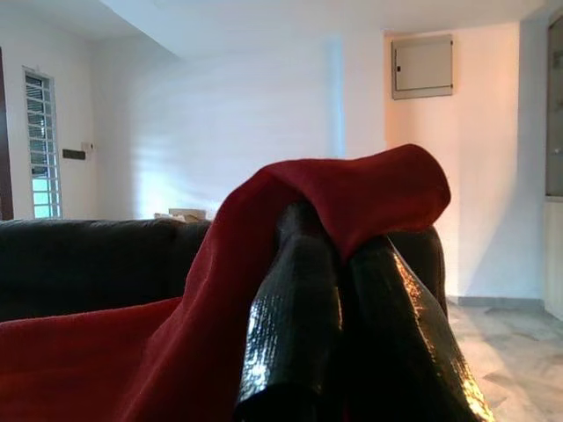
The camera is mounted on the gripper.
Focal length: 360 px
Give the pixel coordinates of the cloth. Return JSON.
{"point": [369, 189]}
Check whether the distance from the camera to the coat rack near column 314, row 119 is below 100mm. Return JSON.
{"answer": null}
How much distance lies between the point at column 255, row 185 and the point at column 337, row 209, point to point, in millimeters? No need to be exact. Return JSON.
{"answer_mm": 33}
